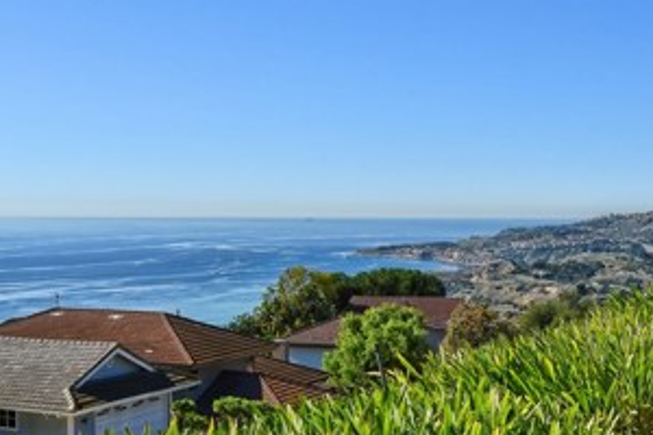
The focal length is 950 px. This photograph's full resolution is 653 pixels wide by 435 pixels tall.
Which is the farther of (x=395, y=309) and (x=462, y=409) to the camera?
(x=395, y=309)

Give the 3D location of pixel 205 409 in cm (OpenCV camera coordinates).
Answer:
(-417, 668, 3258)

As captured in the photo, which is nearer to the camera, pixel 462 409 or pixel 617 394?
pixel 462 409

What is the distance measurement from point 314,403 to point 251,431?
1.23 m

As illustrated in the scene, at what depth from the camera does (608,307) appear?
1110 cm

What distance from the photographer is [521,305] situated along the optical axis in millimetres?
40508

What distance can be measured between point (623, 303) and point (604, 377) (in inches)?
182

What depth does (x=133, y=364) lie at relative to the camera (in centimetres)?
3079

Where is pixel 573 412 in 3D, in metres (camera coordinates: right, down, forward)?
(1.61, 1.27, 6.08)

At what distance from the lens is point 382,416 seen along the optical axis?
5.25 meters

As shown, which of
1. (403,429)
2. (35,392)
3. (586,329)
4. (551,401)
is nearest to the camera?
(403,429)

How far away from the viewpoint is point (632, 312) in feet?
33.4

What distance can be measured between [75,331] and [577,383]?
3529 centimetres

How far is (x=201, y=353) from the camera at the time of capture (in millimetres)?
35970

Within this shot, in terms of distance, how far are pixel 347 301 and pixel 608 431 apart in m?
55.9

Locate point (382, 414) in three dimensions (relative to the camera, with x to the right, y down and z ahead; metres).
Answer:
(0.32, 1.12, 5.34)

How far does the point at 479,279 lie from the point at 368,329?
103 ft

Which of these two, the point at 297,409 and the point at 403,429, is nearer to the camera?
the point at 403,429

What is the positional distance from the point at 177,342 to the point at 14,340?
22.0ft

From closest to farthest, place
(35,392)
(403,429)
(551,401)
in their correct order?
1. (403,429)
2. (551,401)
3. (35,392)

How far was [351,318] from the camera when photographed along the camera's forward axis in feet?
107

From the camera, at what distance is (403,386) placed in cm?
653

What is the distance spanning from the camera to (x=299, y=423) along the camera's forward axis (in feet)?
17.9
